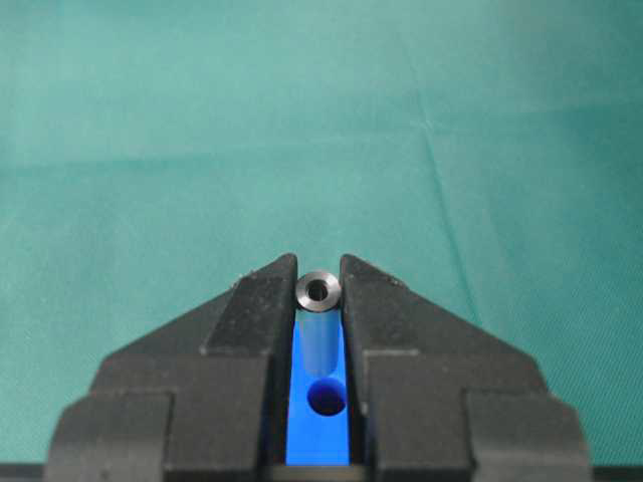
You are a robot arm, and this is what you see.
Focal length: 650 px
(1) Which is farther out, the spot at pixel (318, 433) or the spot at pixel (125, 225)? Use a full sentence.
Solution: Between the spot at pixel (318, 433) and the spot at pixel (125, 225), the greater distance from the camera belongs to the spot at pixel (125, 225).
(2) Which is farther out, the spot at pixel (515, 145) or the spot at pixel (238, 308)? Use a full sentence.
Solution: Between the spot at pixel (515, 145) and the spot at pixel (238, 308), the greater distance from the camera belongs to the spot at pixel (515, 145).
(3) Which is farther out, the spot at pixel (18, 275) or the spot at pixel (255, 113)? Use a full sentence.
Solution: Between the spot at pixel (18, 275) and the spot at pixel (255, 113), the greater distance from the camera belongs to the spot at pixel (255, 113).
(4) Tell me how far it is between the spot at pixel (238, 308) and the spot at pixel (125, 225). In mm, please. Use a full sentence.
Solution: The estimated distance from the spot at pixel (125, 225) to the spot at pixel (238, 308) is 209 millimetres.
